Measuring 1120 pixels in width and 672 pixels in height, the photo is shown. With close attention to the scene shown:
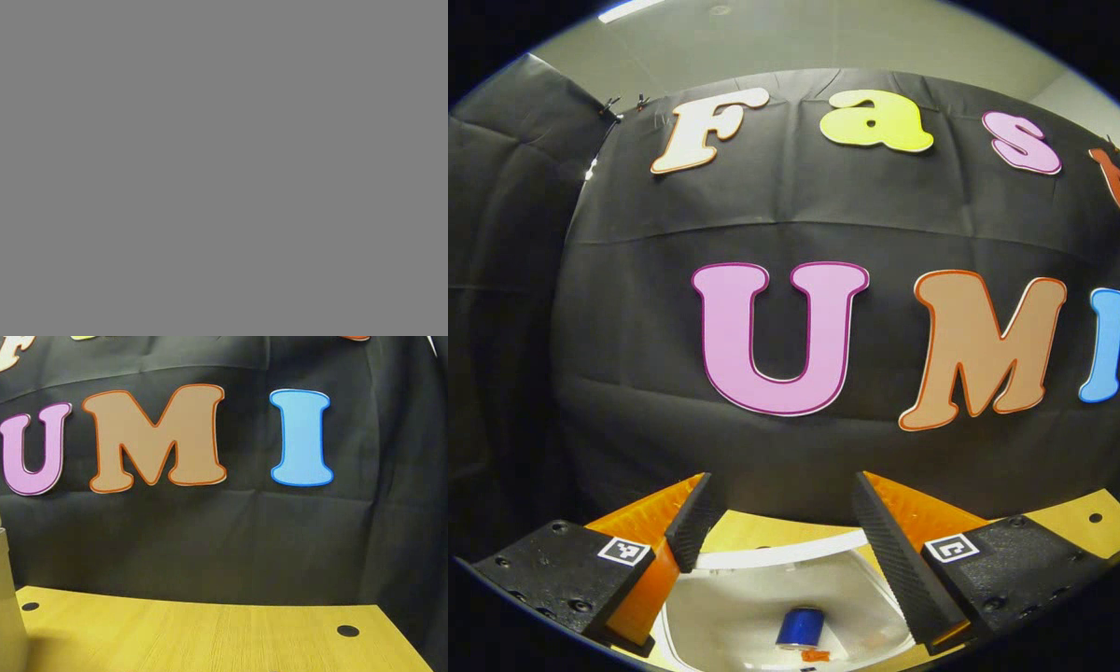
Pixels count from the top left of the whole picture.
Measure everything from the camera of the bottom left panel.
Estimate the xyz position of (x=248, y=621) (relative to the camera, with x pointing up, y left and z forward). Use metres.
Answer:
(-0.303, -0.060, 0.624)

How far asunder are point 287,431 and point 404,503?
0.39 meters

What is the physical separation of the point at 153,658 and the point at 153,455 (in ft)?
1.70

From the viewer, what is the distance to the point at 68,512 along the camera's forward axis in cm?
71.2

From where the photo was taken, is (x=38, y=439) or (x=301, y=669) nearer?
(x=301, y=669)

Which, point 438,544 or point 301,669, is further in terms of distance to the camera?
point 438,544

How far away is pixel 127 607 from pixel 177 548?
8.52 inches

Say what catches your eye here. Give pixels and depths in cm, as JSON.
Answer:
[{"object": "bare wooden table", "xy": [209, 646], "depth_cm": 50.6}]

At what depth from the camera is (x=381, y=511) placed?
71.2 cm

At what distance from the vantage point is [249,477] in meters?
0.71

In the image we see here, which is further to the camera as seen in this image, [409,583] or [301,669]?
[409,583]

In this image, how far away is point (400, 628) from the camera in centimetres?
73.5

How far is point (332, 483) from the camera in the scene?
707mm

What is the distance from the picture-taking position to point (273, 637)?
555 millimetres

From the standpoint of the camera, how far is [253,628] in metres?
0.59

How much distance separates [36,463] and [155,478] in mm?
354

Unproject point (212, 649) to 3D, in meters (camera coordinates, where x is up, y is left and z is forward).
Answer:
(-0.313, 0.018, 0.495)

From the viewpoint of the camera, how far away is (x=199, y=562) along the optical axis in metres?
0.73
